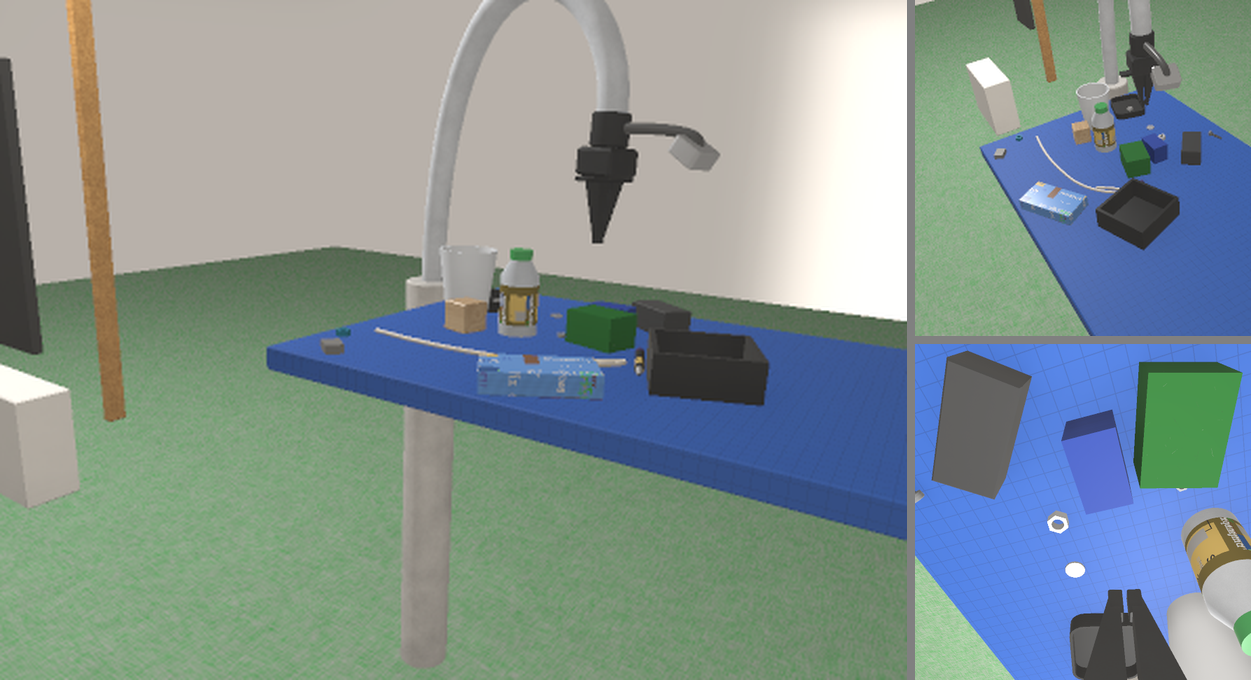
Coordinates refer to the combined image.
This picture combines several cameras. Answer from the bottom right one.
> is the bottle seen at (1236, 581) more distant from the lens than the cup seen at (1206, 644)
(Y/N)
N
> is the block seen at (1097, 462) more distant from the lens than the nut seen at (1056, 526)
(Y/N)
N
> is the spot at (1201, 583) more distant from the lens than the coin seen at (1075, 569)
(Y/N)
N
